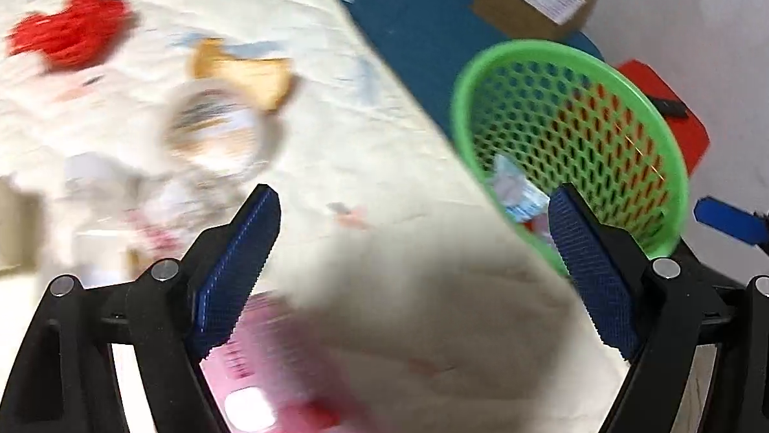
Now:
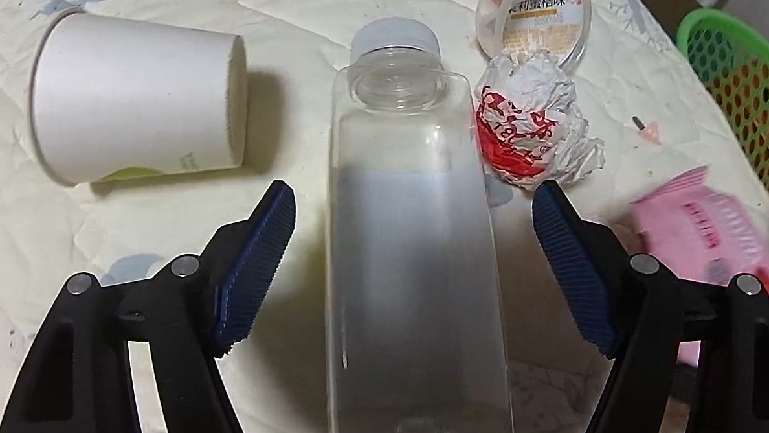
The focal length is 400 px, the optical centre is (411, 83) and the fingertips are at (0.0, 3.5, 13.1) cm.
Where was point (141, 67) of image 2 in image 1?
out of view
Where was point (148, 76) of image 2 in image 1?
out of view
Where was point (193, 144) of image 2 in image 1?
out of view
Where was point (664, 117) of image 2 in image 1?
[375, 197]
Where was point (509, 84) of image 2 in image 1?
[149, 205]
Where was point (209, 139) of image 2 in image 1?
out of view
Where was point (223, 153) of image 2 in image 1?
out of view
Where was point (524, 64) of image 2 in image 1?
[169, 185]
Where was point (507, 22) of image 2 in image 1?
[185, 136]
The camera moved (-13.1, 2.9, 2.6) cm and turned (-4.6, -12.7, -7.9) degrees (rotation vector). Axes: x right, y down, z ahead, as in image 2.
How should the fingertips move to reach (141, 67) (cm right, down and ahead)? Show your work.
Match in image 1: out of view, so can't triangulate
Depth by eye ~ 11.5 cm
Right of the camera ~ -9.3 cm
Down from the camera ~ -0.6 cm
From the fingertips = (right, down, depth) - fingertips = (-9.3, -0.6, 11.5) - (0.0, 3.5, 13.1) = (-9.3, -4.1, -1.6) cm
If I closed now, would that point be between the fingertips? no
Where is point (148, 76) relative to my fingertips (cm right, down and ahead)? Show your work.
Match in image 1: out of view, so can't triangulate
Depth by eye ~ 11.5 cm
Right of the camera ~ -9.0 cm
Down from the camera ~ -0.2 cm
From the fingertips = (right, down, depth) - fingertips = (-9.0, -0.2, 11.5) - (0.0, 3.5, 13.1) = (-9.0, -3.7, -1.6) cm
If I closed now, would that point be between the fingertips? no
